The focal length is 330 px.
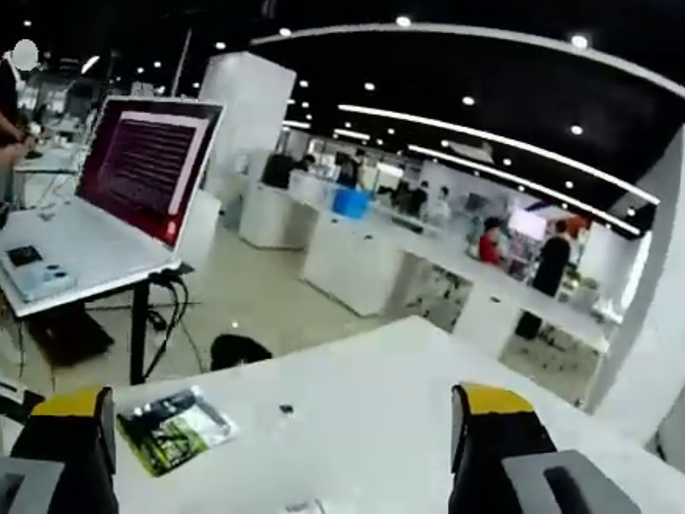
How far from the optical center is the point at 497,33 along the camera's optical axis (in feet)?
6.694

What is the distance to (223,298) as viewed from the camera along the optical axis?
2.370m

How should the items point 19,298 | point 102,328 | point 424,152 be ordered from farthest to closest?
point 424,152 > point 102,328 > point 19,298

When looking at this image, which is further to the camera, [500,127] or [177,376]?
[500,127]

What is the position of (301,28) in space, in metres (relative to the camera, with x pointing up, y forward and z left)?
(2.667, 3.204, 0.361)

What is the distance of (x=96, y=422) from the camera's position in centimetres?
6.6

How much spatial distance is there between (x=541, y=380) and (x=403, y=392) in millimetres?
2851

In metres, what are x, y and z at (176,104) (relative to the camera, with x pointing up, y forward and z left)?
(0.244, 0.434, 0.253)

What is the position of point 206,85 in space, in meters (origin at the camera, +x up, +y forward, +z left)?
(2.644, 4.259, 1.988)

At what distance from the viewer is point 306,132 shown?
5475mm

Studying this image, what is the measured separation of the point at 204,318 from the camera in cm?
200.6

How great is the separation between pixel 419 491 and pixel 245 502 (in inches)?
10.25

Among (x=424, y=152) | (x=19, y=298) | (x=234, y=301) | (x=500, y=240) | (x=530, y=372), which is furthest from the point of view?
(x=424, y=152)

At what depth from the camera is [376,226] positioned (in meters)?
3.287

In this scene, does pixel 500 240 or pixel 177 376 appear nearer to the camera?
pixel 177 376

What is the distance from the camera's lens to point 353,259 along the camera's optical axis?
297.1 cm

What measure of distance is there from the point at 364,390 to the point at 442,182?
5.686 meters

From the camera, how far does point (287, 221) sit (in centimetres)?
387.2

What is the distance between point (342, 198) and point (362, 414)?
2723 millimetres

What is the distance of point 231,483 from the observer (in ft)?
1.067

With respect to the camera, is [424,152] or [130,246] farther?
[424,152]

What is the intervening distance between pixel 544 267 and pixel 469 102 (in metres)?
2.320

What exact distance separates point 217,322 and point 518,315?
206.9 centimetres
